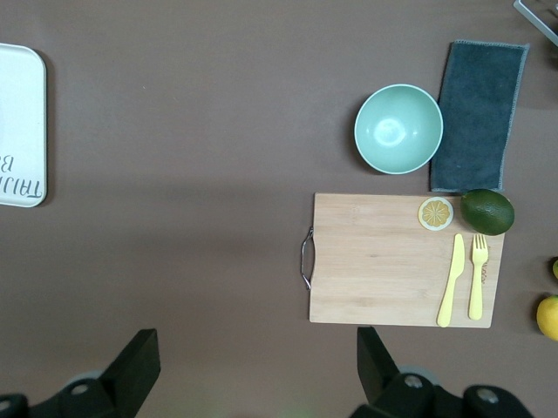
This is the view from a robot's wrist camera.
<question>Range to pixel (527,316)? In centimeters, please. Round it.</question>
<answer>Pixel (527,316) sits about 61 centimeters away.</answer>
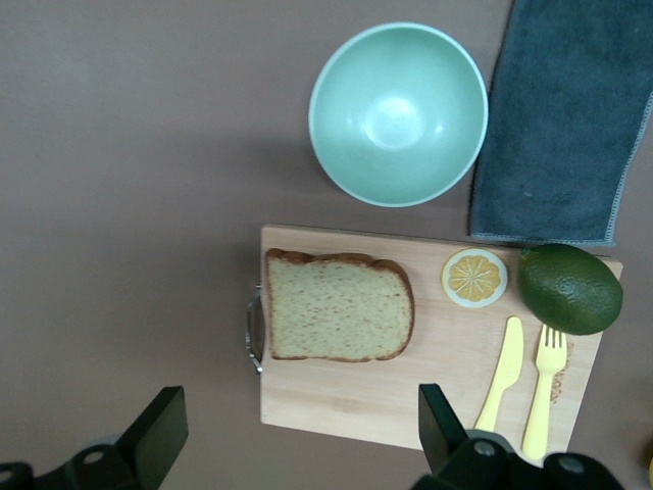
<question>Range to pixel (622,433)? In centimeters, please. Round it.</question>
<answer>Pixel (622,433) sits about 40 centimeters away.</answer>
